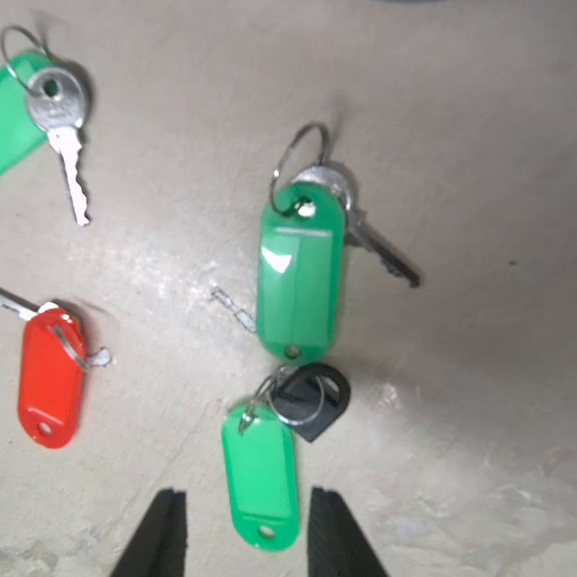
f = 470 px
(1) Compared to the red-tagged key at 51,338, is the black tag at 312,396 more to the left or to the right in this photo?
Solution: right
(2) Is the red-tagged key at 51,338 down or up from the green tag at 261,455, going by the image?
Solution: up
(3) Is the black tag at 312,396 narrow enough to fit between gripper fingers that open to 0.009m? True or false?
Solution: false
(4) Imagine someone sliding the red-tagged key at 51,338 over to the green tag at 261,455. Right or left, in the image?
Solution: right
(5) Is the green tag at 261,455 wider than 0.01m across? True or false?
Solution: true
